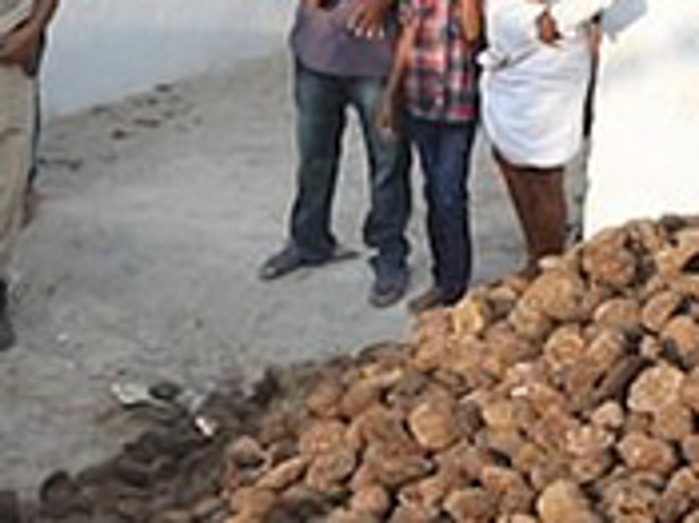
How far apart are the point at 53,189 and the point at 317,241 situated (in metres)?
1.19

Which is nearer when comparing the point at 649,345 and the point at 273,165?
the point at 649,345

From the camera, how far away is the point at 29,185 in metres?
10.9

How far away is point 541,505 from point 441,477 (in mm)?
383

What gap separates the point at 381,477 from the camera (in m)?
7.72

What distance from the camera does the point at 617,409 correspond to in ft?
24.6

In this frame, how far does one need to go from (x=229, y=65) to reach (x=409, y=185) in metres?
2.51

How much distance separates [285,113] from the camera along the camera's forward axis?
1203 centimetres

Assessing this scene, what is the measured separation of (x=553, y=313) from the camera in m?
7.91

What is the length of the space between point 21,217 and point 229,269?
70 centimetres

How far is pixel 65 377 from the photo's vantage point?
31.8 ft

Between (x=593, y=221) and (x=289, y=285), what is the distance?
119cm

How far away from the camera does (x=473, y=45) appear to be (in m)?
9.56

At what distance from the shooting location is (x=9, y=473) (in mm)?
9042

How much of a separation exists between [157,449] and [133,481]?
0.20 m

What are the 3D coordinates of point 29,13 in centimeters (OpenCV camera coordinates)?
(-94, -73, 952)

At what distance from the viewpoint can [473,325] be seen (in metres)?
8.08

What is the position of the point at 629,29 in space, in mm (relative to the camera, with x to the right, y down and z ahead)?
(792, -657, 9236)

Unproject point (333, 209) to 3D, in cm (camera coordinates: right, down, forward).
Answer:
(-5, -17, 1087)

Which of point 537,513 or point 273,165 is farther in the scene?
point 273,165
